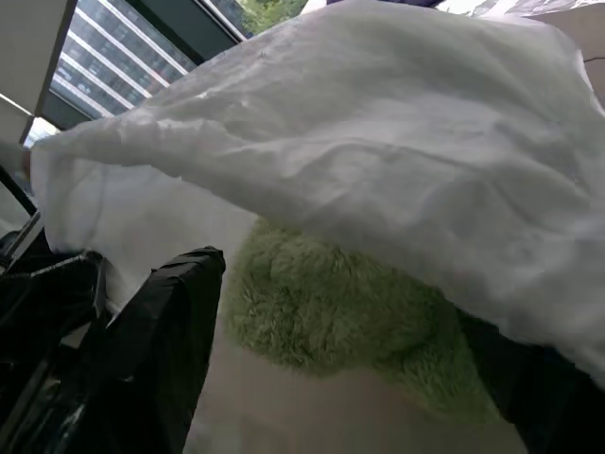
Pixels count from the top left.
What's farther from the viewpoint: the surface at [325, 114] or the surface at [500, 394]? Farther: the surface at [325, 114]
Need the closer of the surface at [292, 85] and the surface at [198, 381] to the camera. The surface at [198, 381] is closer to the camera.
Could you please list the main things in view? White plastic-like sheet, fluffy green item, black gripper parts, window
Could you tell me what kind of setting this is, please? Indoors, near a window
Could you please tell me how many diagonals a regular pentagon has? A regular pentagon has five diagonals.
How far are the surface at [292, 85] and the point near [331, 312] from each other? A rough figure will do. ~6 cm
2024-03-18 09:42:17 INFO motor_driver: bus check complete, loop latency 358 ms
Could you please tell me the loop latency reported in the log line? The reported loop latency is 358 ms.
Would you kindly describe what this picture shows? A thin, white, slightly translucent sheet or bag is held up over a fluffy green item, with black gripper parts at the edges and a window behind.
